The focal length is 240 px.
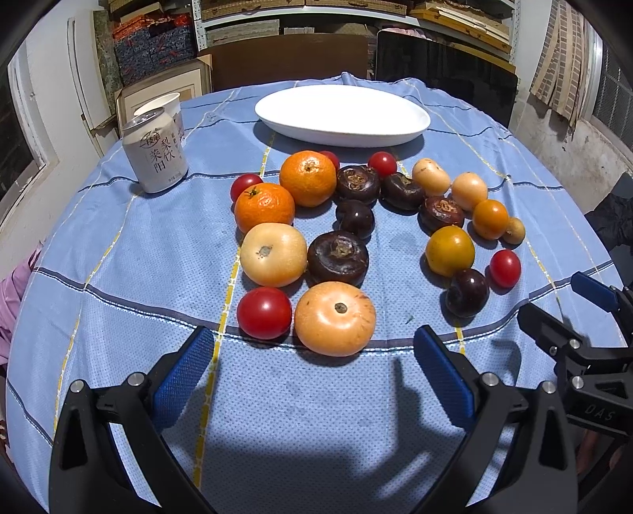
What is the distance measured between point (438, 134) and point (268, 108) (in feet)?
0.906

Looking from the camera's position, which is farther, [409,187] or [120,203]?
[120,203]

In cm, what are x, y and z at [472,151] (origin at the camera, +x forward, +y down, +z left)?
(29.6, -17.3, -25.4)

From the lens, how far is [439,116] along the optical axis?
14.99 inches

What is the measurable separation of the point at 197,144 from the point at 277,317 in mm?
307

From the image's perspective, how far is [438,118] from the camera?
37.2 centimetres

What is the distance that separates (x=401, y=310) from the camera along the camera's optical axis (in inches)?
5.92

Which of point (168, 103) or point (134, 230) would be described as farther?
point (168, 103)

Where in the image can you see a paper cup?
[168, 107]

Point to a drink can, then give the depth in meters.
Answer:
(155, 154), 0.197 meters

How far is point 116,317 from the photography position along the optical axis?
0.469ft

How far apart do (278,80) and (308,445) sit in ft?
4.568

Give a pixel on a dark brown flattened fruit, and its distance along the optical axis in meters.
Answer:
(338, 257), 0.151 meters

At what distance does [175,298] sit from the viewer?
0.506ft

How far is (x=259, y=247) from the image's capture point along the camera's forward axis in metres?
0.144

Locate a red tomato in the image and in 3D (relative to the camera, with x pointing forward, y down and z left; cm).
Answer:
(264, 312), at (12.3, 2.7, 2.5)

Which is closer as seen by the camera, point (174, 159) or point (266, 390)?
point (266, 390)

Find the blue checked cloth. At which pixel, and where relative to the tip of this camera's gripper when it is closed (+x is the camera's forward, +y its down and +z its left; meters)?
(150, 253), offset (0.050, -0.041, 0.143)

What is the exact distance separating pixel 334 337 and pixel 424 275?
3.61 inches

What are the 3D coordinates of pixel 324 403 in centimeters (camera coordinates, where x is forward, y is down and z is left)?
(11.7, 7.8, -0.6)

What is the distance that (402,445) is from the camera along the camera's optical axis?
0.098 metres

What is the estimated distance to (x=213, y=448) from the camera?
97mm

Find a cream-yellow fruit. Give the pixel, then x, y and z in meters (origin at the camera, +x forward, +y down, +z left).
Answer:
[274,254], at (0.142, -0.004, 0.023)
